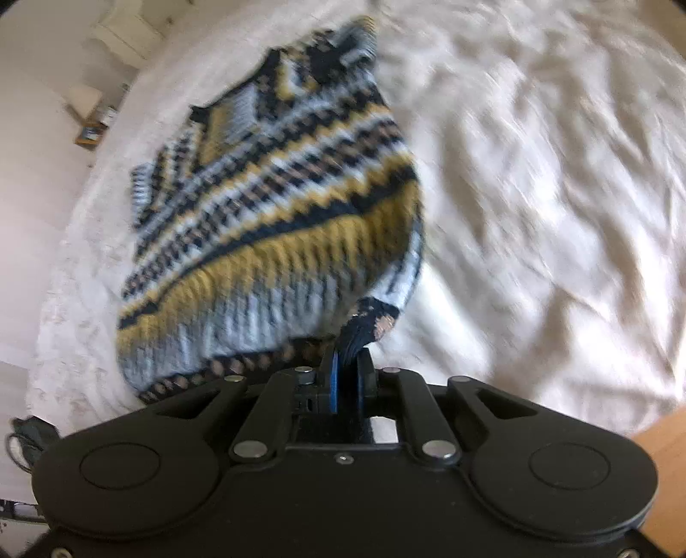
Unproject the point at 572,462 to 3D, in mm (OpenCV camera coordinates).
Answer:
(44, 35, 43)

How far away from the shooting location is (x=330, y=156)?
0.831ft

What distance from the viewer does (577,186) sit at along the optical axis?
163 millimetres

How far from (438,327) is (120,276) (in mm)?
457

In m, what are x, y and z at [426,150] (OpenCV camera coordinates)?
(0.057, -0.096, 0.213)

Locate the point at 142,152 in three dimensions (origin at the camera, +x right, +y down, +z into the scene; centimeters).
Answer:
(-43.8, -28.0, 54.0)

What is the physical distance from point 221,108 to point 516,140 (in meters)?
0.389

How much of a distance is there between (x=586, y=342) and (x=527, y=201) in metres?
0.096

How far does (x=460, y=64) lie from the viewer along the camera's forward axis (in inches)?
9.04

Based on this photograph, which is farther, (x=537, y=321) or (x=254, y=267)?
(x=254, y=267)

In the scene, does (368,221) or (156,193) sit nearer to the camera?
(368,221)

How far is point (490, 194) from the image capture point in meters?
0.187

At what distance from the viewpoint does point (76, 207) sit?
713 mm

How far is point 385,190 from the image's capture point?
219mm

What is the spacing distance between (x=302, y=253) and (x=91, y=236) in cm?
63.8

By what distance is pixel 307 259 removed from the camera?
0.756 feet

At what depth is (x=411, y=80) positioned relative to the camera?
0.247 metres

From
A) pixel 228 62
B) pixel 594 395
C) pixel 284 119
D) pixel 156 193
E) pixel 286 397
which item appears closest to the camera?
pixel 286 397

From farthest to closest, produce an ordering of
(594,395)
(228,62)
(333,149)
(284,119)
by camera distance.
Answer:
(228,62), (284,119), (333,149), (594,395)

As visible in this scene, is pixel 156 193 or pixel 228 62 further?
pixel 228 62

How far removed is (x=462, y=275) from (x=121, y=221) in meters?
0.562

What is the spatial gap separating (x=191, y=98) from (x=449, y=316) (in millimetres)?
639

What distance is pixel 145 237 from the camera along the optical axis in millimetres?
386
